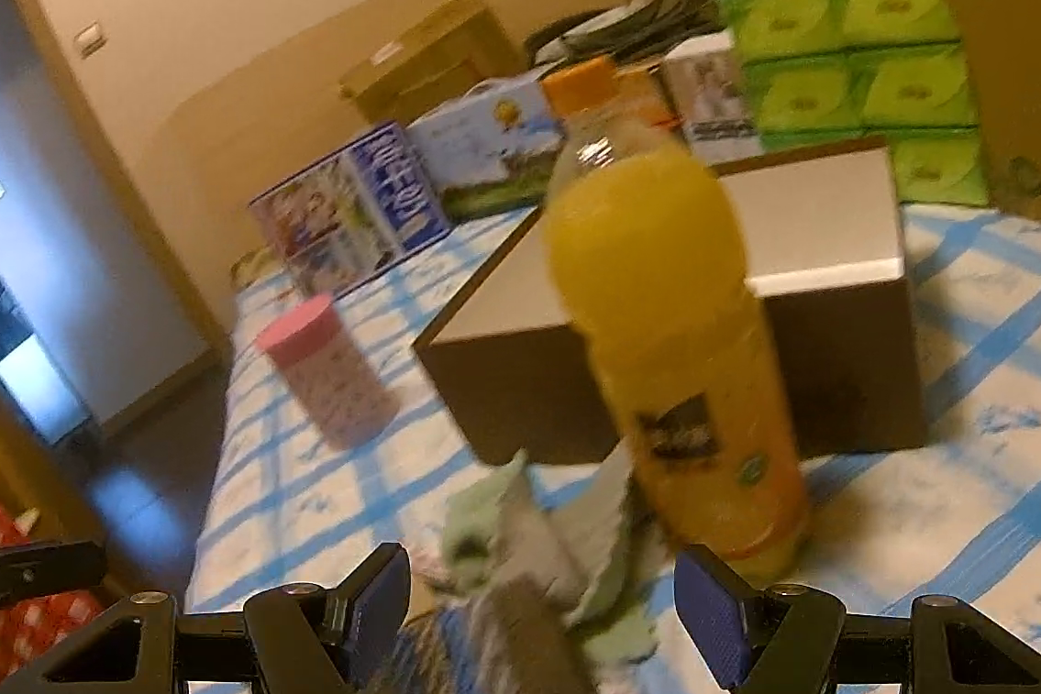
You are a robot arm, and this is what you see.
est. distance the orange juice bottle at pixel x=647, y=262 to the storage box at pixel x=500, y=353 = 20.3 centimetres
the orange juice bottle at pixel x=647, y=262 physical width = 7.8 centimetres
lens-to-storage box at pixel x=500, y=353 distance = 45.9 centimetres
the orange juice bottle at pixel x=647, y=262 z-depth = 27.0 centimetres
